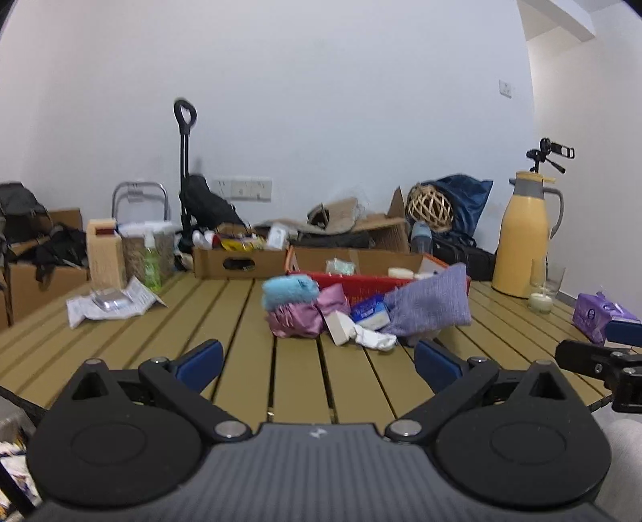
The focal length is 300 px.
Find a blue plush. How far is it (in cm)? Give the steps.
Location: (291, 291)
Opposite edges: (262, 296), (317, 284)
Apparent size = √((317 - 262)² + (296 - 284)²) = 56 px
Real size ≈ 8.2 cm
Depth = focal length × real size / apparent size = 300 × 8.2 / 56 = 43.9 cm
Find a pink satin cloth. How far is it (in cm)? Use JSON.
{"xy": [301, 317], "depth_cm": 40.4}
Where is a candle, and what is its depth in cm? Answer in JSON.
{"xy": [542, 298], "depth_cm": 52.2}
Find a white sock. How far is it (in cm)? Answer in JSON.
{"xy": [371, 339], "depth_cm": 38.9}
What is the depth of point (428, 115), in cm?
118.8
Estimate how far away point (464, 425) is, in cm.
5.6
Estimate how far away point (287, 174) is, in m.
1.207
